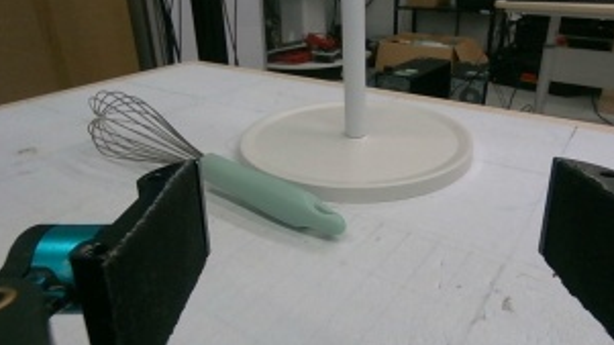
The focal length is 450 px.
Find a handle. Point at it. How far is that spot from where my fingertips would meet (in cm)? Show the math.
Where the fingertips would meet: pixel (362, 192), depth ≈ 11.2 cm
Handle: pixel (268, 192), depth ≈ 29.3 cm
Forward = object depth - fingertip depth = 29.3 - 11.2 = 18.1 cm
Right of the fingertips ≈ -4.8 cm
Down from the fingertips ≈ 1.1 cm
Total distance = √(forward² + right² + down²) = √(18.1² + (-4.8)² + 1.1²) = 18.8 cm
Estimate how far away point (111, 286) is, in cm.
6.4
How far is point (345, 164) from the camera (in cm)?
35.1
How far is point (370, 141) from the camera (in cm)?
39.0
